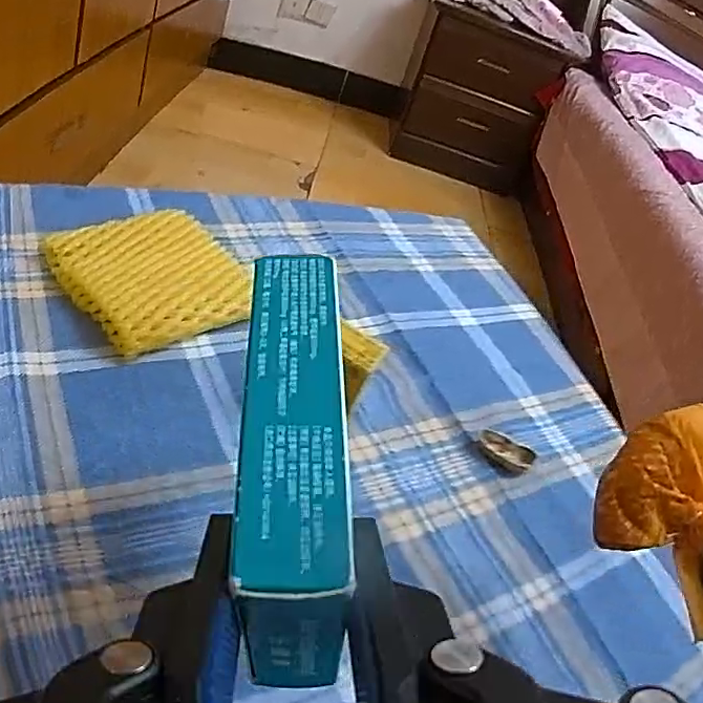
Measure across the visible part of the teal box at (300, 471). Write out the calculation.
Actual size: about 1.8 cm
Edge pixels: (237, 471), (349, 471)
Size in pixels = 349 - 237 = 112 px
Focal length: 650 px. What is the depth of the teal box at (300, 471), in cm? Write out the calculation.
Distance from the camera = focal length * actual size / size in pixels = 650 * 1.8 / 112 = 10.4 cm
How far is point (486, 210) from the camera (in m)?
1.80
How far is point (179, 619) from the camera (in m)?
0.08
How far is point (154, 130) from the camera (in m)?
1.63
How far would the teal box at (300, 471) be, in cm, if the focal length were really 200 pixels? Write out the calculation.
Distance from the camera = focal length * actual size / size in pixels = 200 * 1.8 / 112 = 3.2 cm
